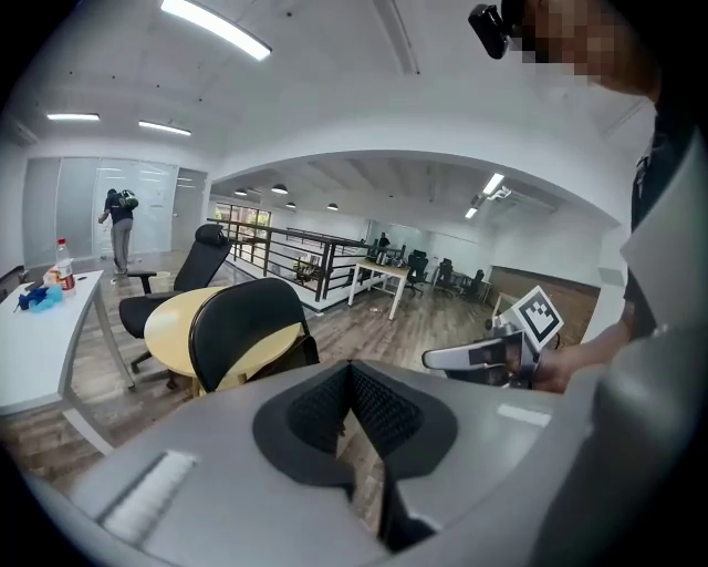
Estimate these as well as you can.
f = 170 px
Input: Which one is farther, camera-wise: the spot at pixel [201, 247] or the spot at pixel [483, 328]?
Output: The farther one is the spot at pixel [483, 328].
Input: Is the spot at pixel [238, 141] farther from the camera than the spot at pixel [290, 156]?
Output: Yes.
Input: Next, the distance between the spot at pixel [238, 141] and the spot at pixel [355, 339].
Output: Straight line: 494 centimeters.
Input: For this image, is the camera closer to the spot at pixel [323, 287] or not, when compared with the spot at pixel [355, 339]?
Output: No.
Input: please estimate depth for the spot at pixel [367, 342]
Output: Approximately 182 centimeters.
